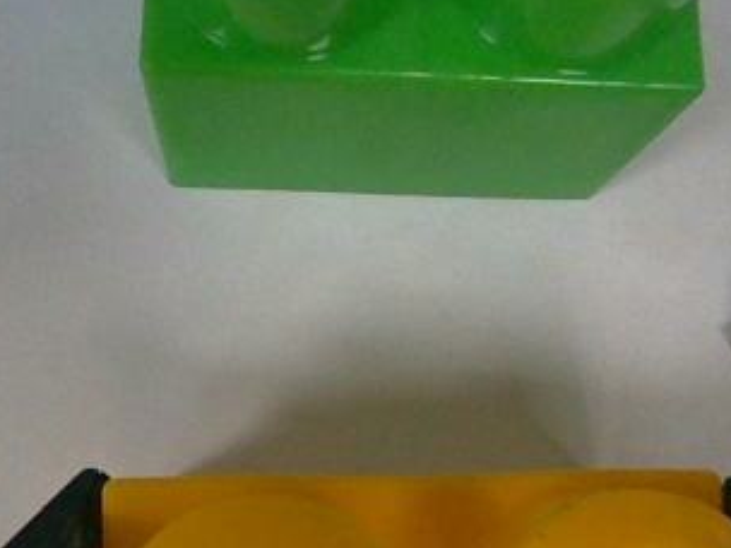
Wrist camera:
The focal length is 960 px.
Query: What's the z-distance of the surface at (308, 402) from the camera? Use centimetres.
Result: 13.4 cm
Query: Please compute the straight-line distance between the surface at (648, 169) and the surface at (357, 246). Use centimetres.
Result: 4.8 cm
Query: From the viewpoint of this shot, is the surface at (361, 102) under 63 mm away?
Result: no
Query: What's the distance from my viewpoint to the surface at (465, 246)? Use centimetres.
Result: 14.5 cm
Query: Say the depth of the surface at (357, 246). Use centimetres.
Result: 14.2 cm
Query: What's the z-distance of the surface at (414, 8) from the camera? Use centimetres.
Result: 10.9 cm
